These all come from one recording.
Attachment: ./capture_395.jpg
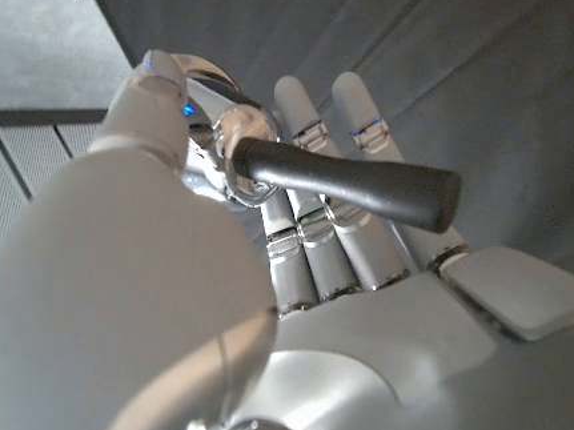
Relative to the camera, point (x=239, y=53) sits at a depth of 60.8 cm.
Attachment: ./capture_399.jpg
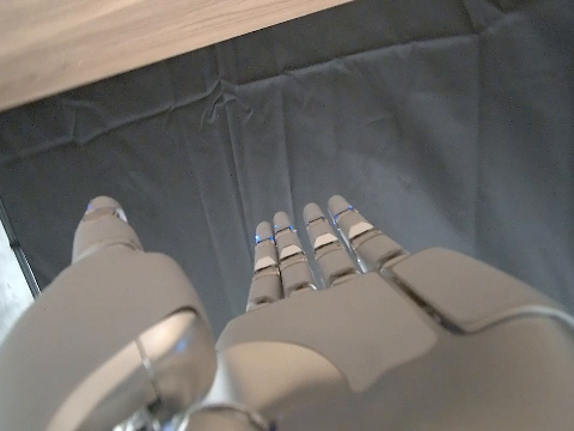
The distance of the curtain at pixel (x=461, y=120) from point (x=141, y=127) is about 57.9 cm.
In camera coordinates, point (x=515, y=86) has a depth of 41.3 cm.
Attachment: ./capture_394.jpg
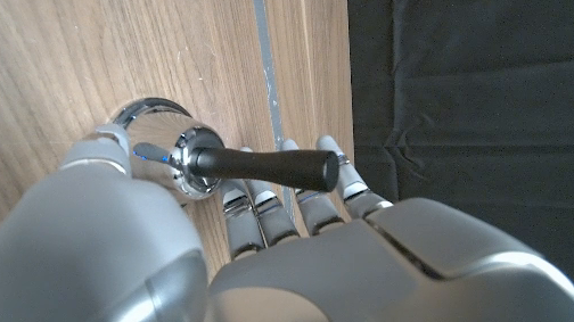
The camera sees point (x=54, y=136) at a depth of 11.5 cm.
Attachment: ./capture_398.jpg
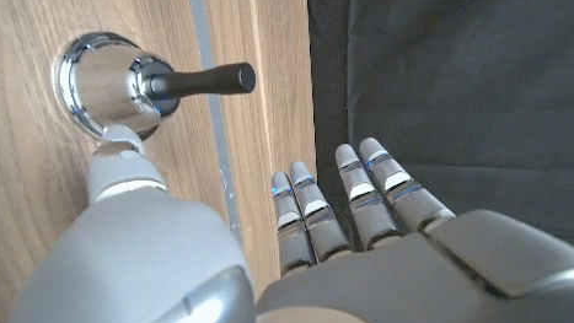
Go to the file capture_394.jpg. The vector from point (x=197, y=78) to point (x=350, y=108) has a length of 37.5 cm.
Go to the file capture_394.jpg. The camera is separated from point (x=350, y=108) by 51.6 cm.
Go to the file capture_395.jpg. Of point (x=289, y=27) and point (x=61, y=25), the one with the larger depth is point (x=61, y=25).
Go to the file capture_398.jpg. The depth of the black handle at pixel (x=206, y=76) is 17.0 cm.
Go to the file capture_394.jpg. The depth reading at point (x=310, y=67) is 36.3 cm.
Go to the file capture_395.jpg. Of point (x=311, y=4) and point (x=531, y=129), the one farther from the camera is point (x=311, y=4).
